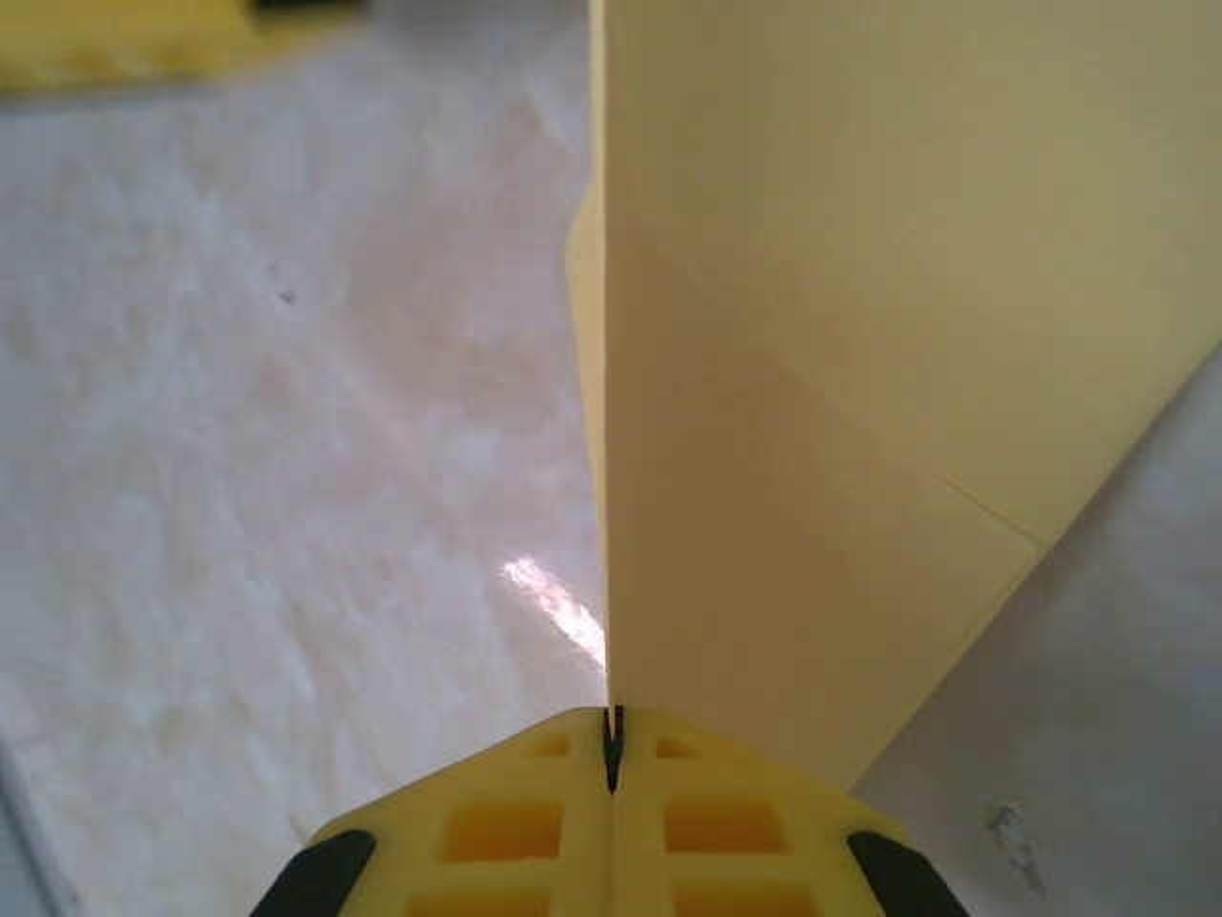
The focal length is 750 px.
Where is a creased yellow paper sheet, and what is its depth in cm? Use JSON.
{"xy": [898, 268], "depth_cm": 11.3}
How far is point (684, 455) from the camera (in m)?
0.13
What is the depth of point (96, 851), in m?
0.20
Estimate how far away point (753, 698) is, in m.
0.12
